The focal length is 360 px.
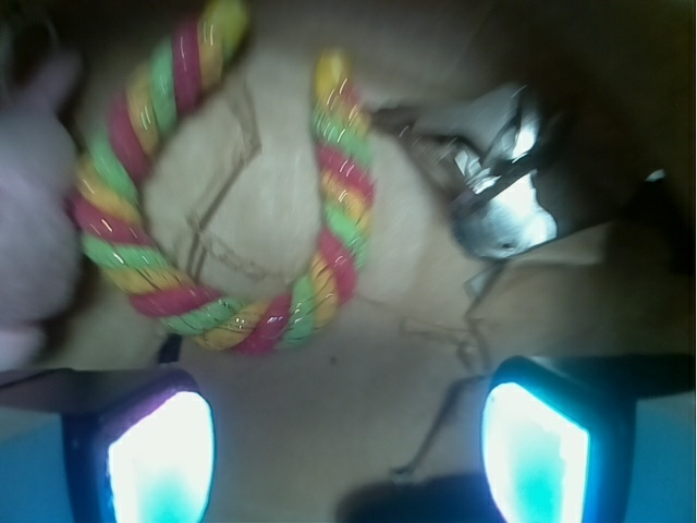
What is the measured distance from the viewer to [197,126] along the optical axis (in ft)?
0.390

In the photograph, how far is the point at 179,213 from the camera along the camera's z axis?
120 millimetres

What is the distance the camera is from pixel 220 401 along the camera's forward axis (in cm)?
12.8

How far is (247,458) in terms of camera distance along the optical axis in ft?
0.432

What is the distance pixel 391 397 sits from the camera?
13.5cm

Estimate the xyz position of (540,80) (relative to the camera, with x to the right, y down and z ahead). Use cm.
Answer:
(6.3, -5.6, 10.3)

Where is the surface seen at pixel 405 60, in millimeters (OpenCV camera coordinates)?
(24, -66, 112)

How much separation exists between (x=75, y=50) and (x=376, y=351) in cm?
14.7

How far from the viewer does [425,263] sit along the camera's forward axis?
131 mm

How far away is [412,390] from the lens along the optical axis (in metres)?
0.135

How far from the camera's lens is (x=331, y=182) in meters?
0.118

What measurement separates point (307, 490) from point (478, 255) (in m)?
0.110

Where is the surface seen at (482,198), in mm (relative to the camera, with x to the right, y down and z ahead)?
(51, -23, 119)

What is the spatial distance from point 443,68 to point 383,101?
0.84 inches

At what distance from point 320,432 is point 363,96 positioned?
4.75 inches

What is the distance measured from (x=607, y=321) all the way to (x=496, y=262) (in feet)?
0.161

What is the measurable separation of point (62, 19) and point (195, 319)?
109 millimetres

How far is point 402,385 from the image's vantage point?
0.135 metres
